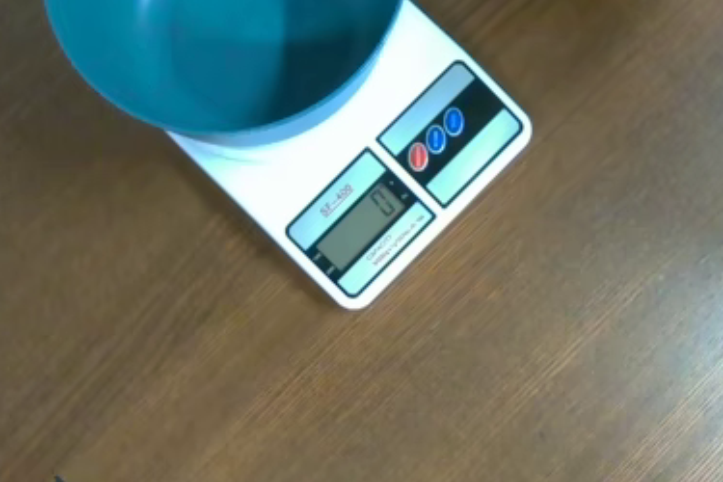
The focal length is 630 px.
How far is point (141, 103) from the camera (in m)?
0.309
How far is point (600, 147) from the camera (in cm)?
37.4
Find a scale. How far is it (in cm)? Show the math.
Location: (355, 187)
Opposite edges: (263, 227), (451, 39)
Apparent size = √((451 − 263)² + (227 − 39)²) = 266 px
True size ≈ 15.3 cm
Depth = focal length × true size / apparent size = 630 × 15.3 / 266 = 36.2 cm
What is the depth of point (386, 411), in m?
0.362
